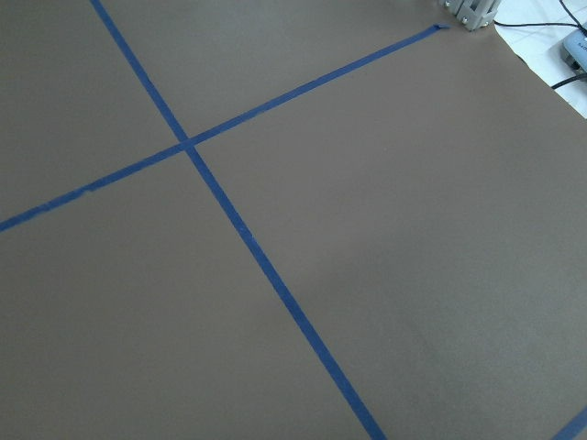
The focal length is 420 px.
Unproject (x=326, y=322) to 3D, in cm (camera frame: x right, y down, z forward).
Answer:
(2.7, 8.7, 35.6)

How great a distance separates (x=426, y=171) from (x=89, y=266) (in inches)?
12.88

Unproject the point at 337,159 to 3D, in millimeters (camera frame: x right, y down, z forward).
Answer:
(44, -59, 428)

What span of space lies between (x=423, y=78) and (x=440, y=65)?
32 mm

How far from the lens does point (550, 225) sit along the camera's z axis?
16.24 inches

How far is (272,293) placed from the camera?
1.190ft

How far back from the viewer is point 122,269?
1.187ft

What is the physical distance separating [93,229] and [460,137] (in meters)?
0.376

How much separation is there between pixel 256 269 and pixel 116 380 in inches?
5.44

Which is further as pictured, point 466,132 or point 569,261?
point 466,132

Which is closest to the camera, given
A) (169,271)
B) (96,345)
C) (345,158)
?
(96,345)

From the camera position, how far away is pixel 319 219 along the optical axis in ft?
1.303

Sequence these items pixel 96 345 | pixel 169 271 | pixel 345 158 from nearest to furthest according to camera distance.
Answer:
pixel 96 345
pixel 169 271
pixel 345 158

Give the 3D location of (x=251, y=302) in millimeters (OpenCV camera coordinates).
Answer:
(-36, 71, 358)

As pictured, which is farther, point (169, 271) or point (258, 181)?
point (258, 181)

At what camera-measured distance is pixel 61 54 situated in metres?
0.461

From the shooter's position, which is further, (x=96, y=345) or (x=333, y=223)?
(x=333, y=223)

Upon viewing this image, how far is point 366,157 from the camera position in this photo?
1.417 ft

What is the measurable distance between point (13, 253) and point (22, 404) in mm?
124

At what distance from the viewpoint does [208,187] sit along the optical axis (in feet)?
1.321

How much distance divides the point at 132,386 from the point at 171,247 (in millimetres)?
115

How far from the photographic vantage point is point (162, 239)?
37.6 cm

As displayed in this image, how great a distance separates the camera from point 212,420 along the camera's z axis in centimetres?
31.7
